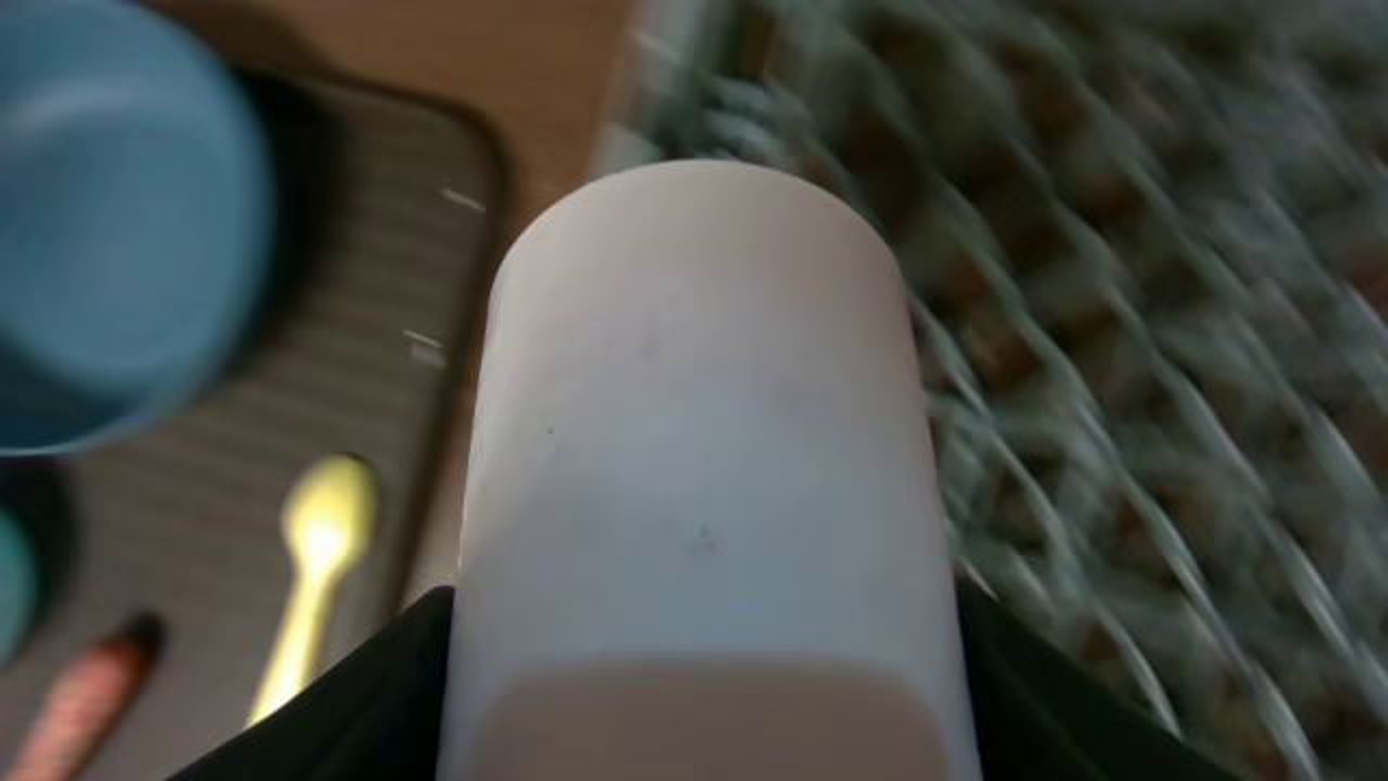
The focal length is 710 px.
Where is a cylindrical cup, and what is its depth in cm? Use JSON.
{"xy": [705, 437], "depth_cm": 8.0}
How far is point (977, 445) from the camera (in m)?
0.293
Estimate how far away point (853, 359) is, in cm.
9.1
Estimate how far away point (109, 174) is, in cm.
34.5
